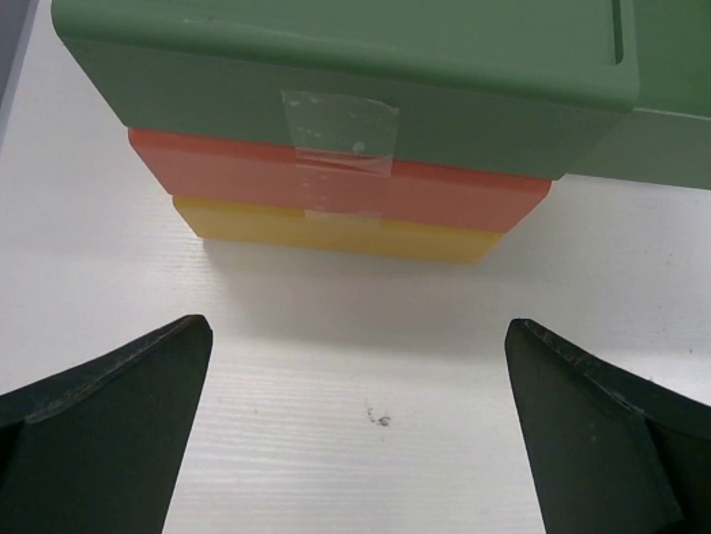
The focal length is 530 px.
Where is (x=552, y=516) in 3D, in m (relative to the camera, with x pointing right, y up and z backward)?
(0.042, -0.054, -0.112)

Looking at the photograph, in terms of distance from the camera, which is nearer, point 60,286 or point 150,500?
point 150,500

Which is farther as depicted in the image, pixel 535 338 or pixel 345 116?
pixel 345 116

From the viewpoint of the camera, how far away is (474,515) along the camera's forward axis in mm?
339

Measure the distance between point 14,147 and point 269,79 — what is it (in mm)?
300

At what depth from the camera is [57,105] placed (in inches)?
15.81

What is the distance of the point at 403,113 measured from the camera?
0.197 meters

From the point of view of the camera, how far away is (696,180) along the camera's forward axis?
9.25 inches

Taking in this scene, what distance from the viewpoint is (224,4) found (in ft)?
0.577

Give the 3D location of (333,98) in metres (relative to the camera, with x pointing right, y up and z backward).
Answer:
(-0.008, 0.061, -0.193)

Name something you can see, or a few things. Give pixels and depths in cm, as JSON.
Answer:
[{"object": "orange-red drawer", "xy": [341, 183], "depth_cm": 26.1}]

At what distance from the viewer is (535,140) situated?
0.206m

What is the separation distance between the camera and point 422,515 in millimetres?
337

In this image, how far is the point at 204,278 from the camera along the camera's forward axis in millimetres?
372

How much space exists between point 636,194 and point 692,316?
0.101 m

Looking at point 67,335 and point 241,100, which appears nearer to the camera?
point 241,100

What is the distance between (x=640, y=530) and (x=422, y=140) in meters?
0.167

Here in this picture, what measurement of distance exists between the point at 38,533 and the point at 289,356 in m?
0.284
